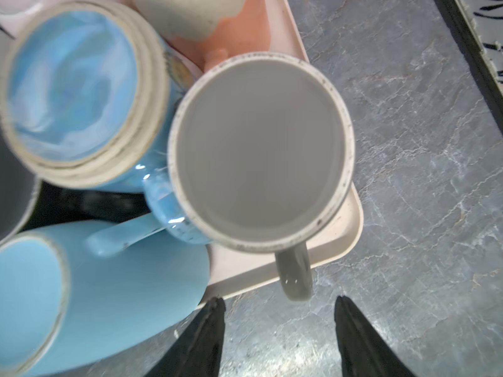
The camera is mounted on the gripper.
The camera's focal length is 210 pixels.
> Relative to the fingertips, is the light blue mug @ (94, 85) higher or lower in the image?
higher
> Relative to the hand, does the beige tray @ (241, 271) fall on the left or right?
left
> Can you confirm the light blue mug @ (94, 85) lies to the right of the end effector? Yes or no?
no
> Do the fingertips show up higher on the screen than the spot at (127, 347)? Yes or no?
yes
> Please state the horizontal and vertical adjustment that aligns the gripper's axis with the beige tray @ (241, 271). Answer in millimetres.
left 33 mm, down 64 mm
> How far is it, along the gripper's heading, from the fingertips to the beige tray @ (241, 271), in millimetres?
about 79 mm
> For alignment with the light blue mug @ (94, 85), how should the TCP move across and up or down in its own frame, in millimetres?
left 76 mm, up 84 mm
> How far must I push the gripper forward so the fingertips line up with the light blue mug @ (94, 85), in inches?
about 1.4 in
